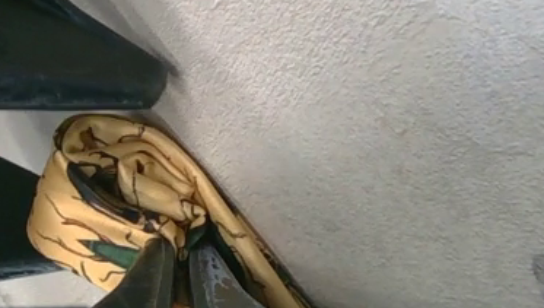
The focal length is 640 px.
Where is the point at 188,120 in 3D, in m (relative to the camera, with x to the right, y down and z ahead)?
(-0.020, -0.008, 0.151)

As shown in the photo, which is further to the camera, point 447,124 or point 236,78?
point 236,78

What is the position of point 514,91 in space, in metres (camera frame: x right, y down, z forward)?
(0.034, -0.009, 0.093)

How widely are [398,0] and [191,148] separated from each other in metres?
0.069

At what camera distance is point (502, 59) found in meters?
0.093

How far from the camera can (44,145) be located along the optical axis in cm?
21.8

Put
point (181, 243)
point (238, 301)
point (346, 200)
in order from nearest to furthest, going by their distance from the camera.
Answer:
point (238, 301), point (346, 200), point (181, 243)

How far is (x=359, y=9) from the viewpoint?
10.8 centimetres

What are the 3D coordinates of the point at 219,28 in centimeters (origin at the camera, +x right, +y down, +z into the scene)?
(-1.1, -2.7, 13.4)

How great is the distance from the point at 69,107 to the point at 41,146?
95 millimetres

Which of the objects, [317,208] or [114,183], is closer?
[317,208]

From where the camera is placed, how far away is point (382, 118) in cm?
11.1

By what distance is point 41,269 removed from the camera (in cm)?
16.3

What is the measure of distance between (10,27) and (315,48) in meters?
0.069

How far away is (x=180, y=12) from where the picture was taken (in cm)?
14.2

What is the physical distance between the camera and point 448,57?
0.325 ft

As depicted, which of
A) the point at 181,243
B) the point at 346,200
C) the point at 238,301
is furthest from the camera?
the point at 181,243

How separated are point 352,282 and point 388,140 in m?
0.031

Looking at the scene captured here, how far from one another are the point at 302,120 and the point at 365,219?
0.071ft

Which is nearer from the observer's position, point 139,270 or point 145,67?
point 139,270

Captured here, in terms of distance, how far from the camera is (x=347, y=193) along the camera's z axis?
0.121 meters

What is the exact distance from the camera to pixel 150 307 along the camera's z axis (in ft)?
0.316
